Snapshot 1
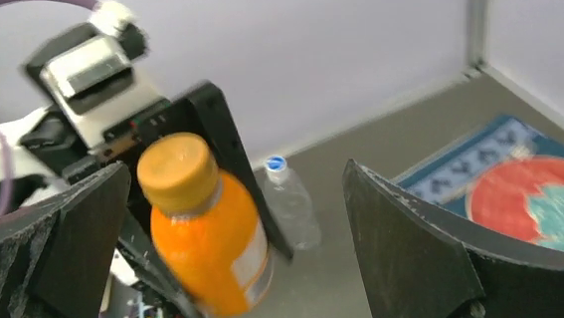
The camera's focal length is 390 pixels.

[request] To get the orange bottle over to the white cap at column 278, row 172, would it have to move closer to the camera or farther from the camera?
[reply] farther
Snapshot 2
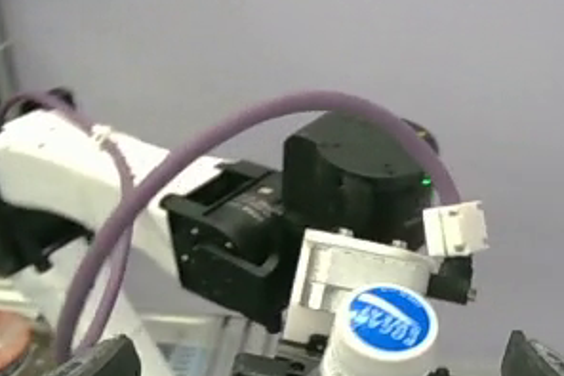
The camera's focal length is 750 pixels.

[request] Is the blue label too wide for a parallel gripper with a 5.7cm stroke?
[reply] no
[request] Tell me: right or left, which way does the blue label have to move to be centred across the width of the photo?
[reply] left
